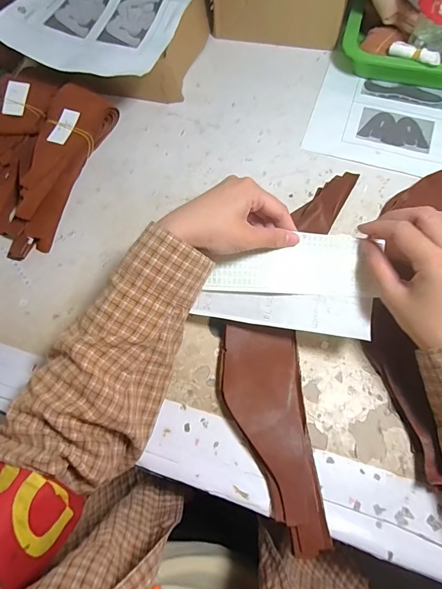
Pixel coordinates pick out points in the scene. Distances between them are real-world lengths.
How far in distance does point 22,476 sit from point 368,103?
55.3 cm

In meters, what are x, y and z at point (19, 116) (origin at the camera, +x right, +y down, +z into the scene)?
(-0.250, -0.220, 0.444)

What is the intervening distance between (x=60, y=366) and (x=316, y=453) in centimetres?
22.9

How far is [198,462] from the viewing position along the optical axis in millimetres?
337

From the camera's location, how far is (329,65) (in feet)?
1.667

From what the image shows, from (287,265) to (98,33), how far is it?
0.389m

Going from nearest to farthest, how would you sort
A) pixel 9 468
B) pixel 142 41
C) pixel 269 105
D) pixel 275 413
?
pixel 9 468
pixel 275 413
pixel 142 41
pixel 269 105

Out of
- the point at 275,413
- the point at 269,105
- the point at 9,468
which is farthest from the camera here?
the point at 269,105

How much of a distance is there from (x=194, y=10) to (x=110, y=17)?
0.371 feet

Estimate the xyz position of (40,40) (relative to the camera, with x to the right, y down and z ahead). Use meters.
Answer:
(-0.221, -0.311, 0.432)

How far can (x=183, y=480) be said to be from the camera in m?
0.332

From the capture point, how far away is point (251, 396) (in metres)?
0.340

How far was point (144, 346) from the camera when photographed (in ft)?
1.009

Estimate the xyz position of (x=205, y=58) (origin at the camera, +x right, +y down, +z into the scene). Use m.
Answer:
(-0.022, -0.352, 0.529)

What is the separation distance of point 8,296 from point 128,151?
226mm

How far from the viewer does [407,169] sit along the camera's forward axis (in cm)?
43.9

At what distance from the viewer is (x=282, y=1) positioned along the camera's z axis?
461 mm

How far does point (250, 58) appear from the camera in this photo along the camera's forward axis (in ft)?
1.716

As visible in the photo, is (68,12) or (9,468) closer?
(9,468)

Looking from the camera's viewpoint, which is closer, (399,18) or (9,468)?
(9,468)

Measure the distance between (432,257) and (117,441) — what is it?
0.957ft

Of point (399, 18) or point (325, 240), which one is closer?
point (325, 240)

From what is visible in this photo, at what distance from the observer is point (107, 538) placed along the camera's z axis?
0.279 m
